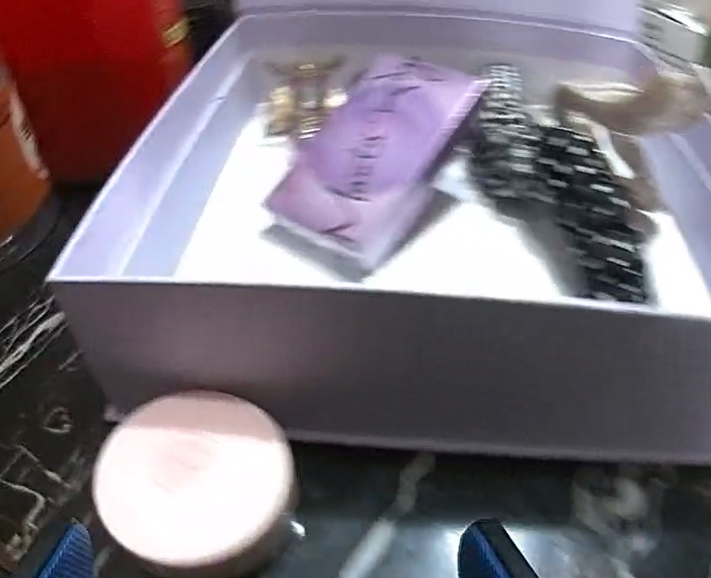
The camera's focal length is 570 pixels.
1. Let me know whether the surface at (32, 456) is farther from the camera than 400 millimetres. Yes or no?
No.
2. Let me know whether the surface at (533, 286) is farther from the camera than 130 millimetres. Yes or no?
Yes.
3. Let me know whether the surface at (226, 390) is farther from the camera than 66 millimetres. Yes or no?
Yes.
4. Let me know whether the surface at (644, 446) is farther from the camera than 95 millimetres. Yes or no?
Yes.
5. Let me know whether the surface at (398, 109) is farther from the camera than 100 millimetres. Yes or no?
Yes.
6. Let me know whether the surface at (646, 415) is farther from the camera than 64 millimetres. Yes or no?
Yes.
